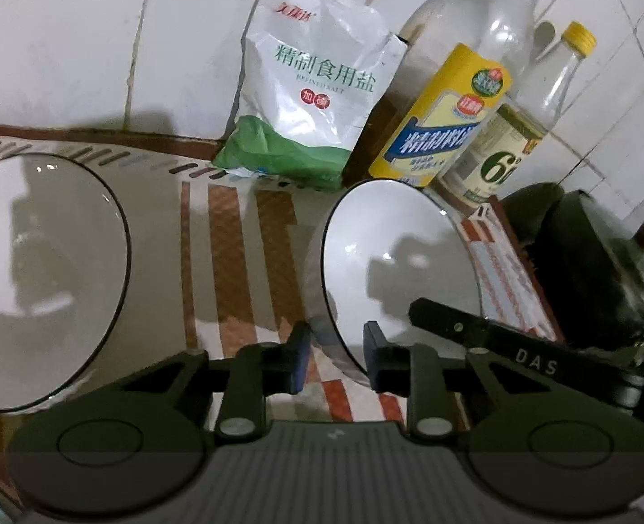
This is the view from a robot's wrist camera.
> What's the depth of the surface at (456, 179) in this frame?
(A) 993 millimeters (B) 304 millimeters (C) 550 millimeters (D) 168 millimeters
B
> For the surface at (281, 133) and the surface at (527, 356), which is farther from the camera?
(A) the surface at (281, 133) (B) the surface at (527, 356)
A
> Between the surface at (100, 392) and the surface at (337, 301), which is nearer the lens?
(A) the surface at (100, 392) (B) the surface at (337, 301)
A
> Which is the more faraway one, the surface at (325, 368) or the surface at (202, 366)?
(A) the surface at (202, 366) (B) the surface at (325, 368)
B
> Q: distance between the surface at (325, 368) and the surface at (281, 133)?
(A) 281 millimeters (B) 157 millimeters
B
